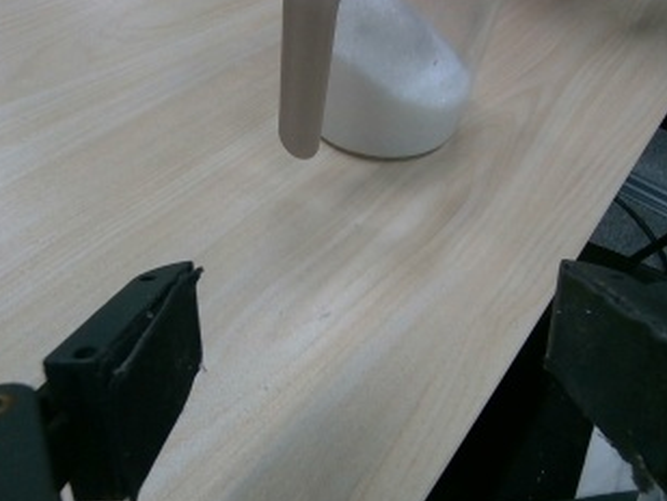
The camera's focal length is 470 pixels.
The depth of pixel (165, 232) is 181 millimeters.
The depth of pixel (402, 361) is 157 millimeters.
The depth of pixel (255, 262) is 176 millimeters.
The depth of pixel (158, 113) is 222 millimeters.
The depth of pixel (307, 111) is 162 millimeters.
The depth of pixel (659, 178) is 1166 millimeters.
